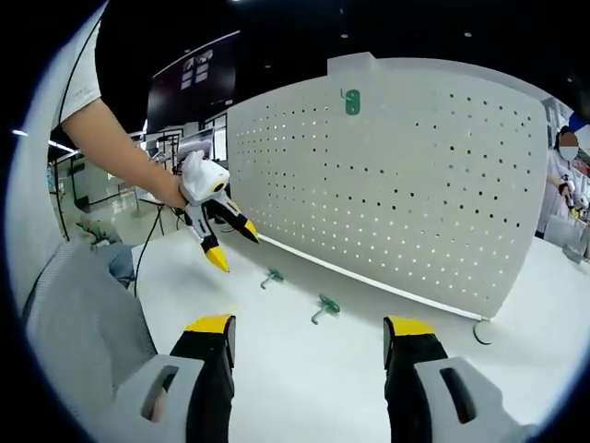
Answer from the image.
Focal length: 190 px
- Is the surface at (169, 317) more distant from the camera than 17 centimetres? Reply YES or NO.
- YES.
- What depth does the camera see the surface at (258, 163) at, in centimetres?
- Looks like 44.4 centimetres.
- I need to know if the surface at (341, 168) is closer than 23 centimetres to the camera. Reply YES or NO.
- NO.
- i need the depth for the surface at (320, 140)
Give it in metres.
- About 0.323 metres from the camera.
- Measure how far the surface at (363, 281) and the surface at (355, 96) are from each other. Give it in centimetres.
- Just about 32.9 centimetres.
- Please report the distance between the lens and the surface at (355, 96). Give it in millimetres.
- 253 millimetres.
